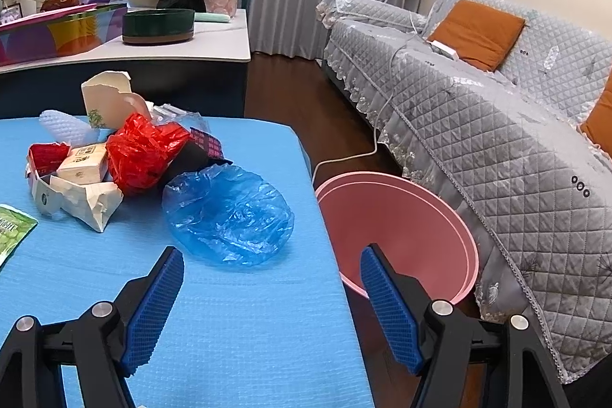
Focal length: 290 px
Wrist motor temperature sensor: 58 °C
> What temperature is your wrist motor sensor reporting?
58 °C
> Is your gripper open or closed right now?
The gripper is open, with its two fingers spread apart.
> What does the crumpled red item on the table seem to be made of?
It seems to be made of thin plastic.
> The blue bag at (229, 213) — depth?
251 mm
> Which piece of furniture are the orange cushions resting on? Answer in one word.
Sofa
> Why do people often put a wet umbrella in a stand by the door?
It lets the umbrella drip dry without getting water all over the floor.
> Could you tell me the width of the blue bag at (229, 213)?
106 mm
